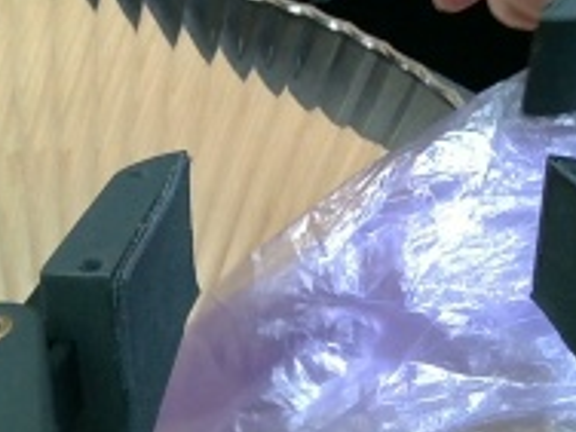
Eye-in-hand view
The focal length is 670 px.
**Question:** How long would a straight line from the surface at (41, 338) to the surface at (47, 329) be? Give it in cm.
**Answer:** 0.5 centimetres

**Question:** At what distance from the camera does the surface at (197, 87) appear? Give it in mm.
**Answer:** 218 millimetres

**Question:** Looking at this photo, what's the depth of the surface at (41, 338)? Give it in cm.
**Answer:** 6.5 centimetres

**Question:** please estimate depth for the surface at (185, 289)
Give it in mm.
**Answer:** 99 millimetres

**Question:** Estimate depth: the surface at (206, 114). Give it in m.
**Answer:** 0.221 metres

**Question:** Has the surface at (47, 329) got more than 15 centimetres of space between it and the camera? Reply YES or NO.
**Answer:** NO

